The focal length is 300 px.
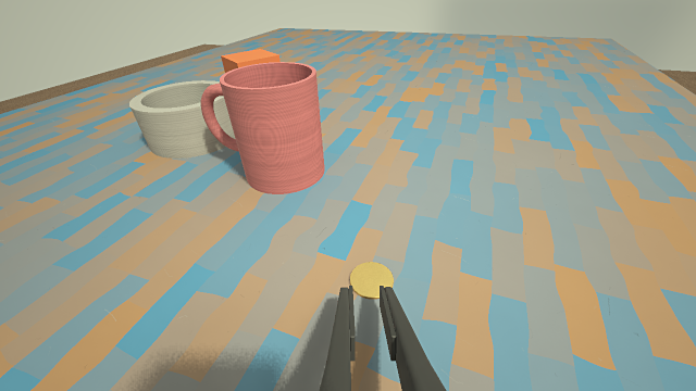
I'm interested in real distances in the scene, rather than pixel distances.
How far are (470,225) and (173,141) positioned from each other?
277 mm

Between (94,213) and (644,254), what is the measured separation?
15.25 inches

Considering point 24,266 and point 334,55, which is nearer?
point 24,266

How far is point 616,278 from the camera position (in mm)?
176

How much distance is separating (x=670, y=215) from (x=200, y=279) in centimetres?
32.3

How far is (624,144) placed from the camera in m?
0.300

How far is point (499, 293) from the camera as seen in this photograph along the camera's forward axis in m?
0.170

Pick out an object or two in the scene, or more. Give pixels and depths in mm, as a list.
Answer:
- coin (370, 279): 178 mm
- mug (271, 124): 214 mm

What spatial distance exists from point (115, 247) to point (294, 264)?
12.6 cm

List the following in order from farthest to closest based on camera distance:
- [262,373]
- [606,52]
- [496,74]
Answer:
[606,52], [496,74], [262,373]

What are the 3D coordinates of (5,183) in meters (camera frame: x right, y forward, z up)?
(-0.312, 0.277, 0.011)

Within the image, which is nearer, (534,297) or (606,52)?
(534,297)

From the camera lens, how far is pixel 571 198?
0.236 m

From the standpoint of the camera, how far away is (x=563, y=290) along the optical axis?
0.170 metres

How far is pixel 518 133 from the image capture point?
0.328 meters

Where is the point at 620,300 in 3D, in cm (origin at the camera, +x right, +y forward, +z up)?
(14.8, 16.4, -5.7)

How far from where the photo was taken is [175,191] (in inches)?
10.17

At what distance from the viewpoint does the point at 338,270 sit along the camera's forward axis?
7.32 inches
